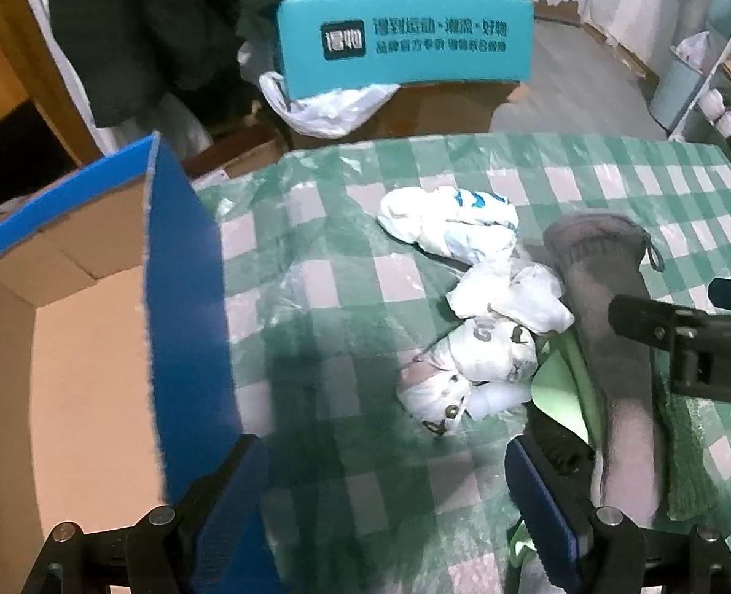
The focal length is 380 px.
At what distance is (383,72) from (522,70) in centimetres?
21.3

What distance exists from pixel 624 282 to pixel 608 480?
12.0cm

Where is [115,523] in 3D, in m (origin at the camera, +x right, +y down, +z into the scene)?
(-0.187, 0.156, 0.192)

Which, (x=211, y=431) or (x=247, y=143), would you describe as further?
(x=247, y=143)

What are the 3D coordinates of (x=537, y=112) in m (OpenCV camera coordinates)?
(0.476, -0.540, 0.903)

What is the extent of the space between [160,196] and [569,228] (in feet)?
0.801

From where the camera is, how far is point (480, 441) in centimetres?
21.3

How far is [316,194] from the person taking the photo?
10.72 inches

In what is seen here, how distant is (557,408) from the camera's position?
0.651ft

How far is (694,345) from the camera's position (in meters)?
0.076

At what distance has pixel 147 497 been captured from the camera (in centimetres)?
20.1

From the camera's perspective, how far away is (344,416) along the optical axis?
208mm

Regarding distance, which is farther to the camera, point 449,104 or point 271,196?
point 449,104

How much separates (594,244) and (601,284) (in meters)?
0.028

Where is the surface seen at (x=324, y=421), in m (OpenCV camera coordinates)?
(-0.024, 0.071, 0.207)

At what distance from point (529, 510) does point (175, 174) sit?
0.237 meters

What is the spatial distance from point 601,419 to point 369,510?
141mm

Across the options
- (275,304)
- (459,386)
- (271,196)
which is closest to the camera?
(459,386)

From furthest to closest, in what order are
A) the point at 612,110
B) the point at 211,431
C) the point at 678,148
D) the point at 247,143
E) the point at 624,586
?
the point at 612,110 → the point at 247,143 → the point at 678,148 → the point at 211,431 → the point at 624,586

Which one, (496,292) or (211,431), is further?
(496,292)

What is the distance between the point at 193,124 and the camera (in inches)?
26.55

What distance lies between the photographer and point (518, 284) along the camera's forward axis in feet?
0.737

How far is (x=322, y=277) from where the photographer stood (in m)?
0.247
